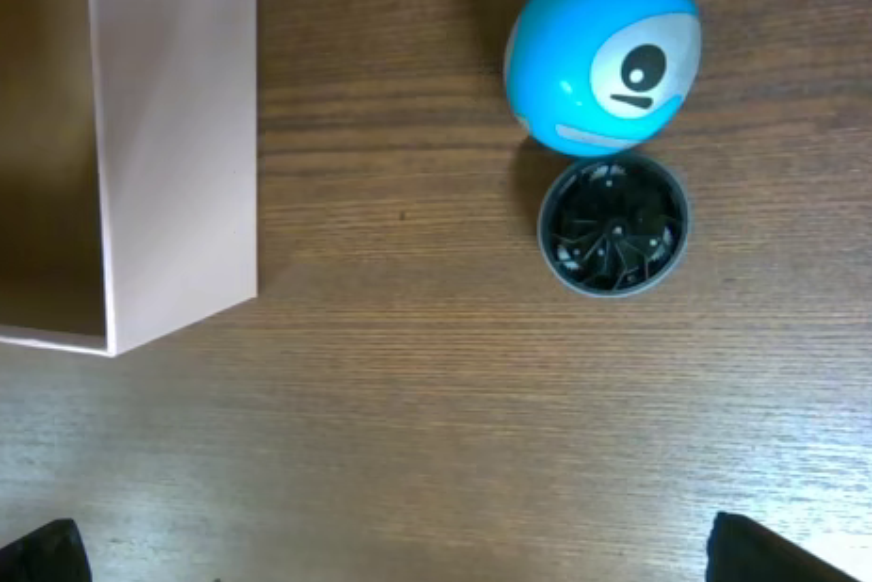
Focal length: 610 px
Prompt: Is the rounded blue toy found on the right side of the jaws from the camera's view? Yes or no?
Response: yes

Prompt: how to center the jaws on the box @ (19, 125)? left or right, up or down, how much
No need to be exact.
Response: left by 0.18 m, up by 0.04 m

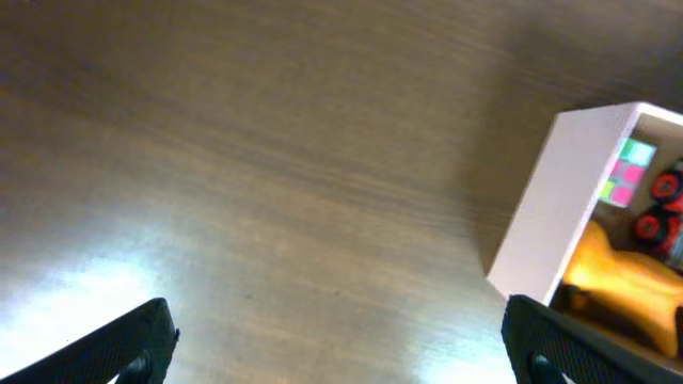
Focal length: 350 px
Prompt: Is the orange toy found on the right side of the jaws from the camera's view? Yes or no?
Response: yes

